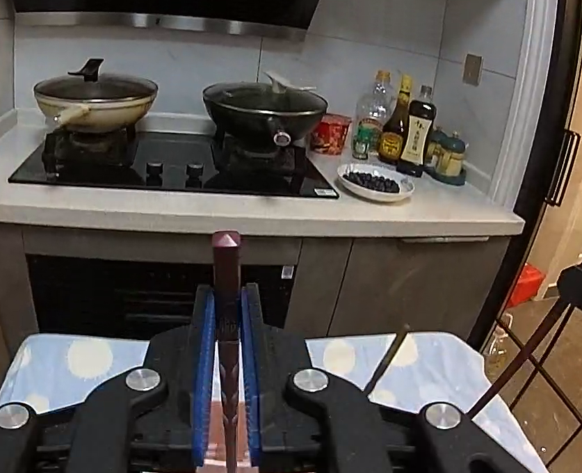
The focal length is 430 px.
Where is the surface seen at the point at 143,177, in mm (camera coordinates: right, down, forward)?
(-334, -131, 926)

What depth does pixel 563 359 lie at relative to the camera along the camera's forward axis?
1.85 meters

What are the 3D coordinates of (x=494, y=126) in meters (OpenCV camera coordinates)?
(0.624, -0.310, 1.163)

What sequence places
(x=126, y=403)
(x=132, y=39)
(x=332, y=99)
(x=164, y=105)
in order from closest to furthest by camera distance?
(x=126, y=403) → (x=132, y=39) → (x=164, y=105) → (x=332, y=99)

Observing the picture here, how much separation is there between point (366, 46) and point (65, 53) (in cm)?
98.7

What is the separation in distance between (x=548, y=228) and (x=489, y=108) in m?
1.21

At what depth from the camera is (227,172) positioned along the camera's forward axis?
1.03 m

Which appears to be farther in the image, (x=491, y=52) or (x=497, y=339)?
(x=497, y=339)

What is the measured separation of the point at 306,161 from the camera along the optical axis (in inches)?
46.82

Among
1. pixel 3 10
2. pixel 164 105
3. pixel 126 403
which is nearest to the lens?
pixel 126 403

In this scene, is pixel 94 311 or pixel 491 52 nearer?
pixel 94 311

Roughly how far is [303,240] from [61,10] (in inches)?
37.02

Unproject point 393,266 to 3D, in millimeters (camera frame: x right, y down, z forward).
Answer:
(252, 75, 1026)

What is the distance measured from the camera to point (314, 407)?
76 millimetres

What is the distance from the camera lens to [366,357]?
24.33 inches

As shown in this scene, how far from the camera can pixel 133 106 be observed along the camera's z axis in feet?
3.00

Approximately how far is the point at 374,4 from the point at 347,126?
1.457 feet

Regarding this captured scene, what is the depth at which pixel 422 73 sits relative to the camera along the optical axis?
56.21 inches

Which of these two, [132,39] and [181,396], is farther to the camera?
[132,39]

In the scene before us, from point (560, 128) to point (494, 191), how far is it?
27.7cm

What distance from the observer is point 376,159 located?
134.0 centimetres

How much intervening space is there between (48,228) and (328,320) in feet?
2.27

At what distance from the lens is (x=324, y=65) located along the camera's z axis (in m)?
1.33
